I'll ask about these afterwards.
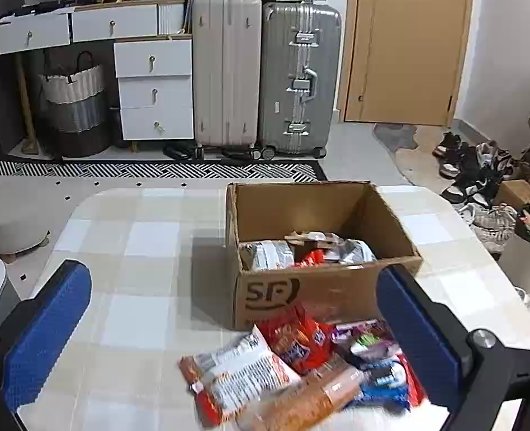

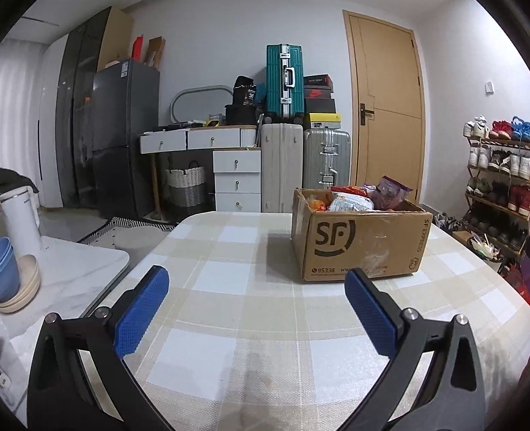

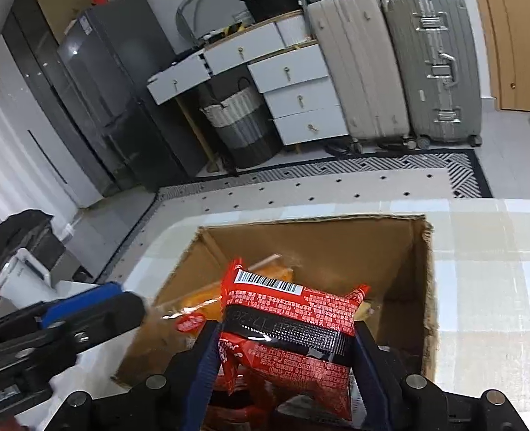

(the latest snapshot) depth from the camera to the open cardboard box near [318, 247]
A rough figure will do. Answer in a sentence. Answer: The open cardboard box near [318, 247] sits about 0.2 m away.
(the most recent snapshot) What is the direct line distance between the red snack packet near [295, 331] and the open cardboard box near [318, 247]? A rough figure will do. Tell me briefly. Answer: Around 0.1 m.
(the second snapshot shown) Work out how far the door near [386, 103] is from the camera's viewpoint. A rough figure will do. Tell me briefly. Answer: Roughly 1.7 m.
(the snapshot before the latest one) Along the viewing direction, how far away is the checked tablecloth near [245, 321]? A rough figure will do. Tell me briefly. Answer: Close to 0.2 m.
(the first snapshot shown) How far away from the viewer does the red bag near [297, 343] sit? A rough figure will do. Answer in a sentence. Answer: The red bag near [297, 343] sits about 0.3 m away.
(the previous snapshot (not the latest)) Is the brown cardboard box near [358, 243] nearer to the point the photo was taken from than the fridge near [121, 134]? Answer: Yes.
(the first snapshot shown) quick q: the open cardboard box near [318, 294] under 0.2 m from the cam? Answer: No.
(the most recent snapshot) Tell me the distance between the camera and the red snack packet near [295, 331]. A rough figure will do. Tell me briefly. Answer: 0.1 m from the camera.
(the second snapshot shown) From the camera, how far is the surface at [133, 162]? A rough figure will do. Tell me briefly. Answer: Roughly 1.4 m.
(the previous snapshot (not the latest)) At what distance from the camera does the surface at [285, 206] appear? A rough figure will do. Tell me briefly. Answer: 1.5 m or so.
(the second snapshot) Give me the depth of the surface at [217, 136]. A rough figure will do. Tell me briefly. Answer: Maybe 1.3 m.
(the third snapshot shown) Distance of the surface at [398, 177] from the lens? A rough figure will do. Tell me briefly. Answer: 1.0 m, roughly.
